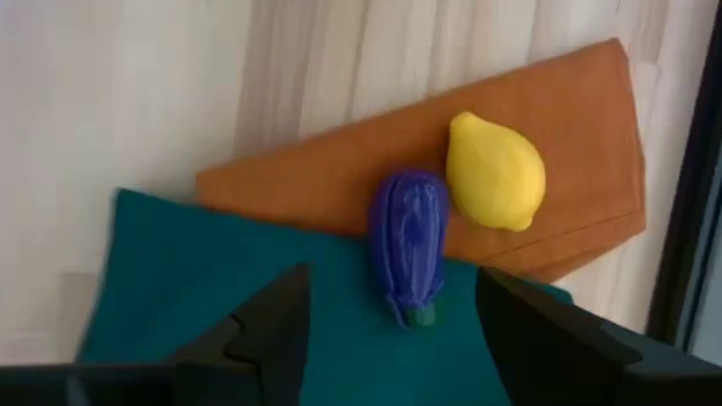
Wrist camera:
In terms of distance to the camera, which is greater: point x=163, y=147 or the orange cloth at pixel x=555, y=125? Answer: orange cloth at pixel x=555, y=125
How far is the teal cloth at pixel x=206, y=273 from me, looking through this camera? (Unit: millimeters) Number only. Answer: 161
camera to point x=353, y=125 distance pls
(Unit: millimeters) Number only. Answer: 188
